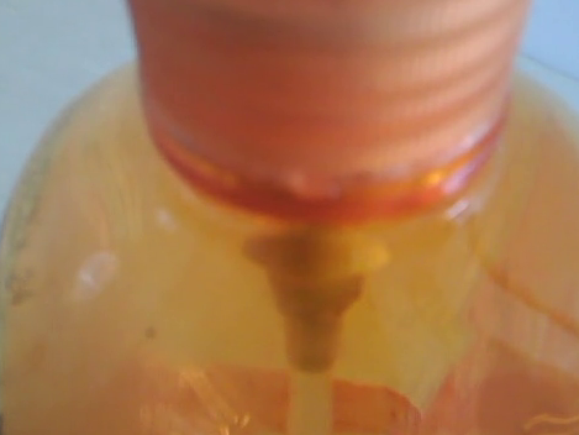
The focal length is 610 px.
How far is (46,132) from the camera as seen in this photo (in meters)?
0.317

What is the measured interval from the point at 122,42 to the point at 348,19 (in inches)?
5.97

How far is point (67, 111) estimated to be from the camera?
33.0cm

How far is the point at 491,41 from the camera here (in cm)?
47.2

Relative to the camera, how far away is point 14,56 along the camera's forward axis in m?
0.332

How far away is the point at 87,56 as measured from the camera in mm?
354

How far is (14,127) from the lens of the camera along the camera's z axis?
0.309 meters

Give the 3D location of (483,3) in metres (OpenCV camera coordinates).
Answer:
(0.147, -0.162, 0.455)

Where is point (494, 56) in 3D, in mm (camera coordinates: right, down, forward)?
(163, -128, 478)

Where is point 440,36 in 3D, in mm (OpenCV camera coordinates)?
(111, -133, 443)

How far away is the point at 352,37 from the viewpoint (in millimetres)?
419

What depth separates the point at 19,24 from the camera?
345mm

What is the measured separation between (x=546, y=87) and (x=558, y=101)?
0.056 ft

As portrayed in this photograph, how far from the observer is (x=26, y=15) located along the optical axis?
1.152 feet
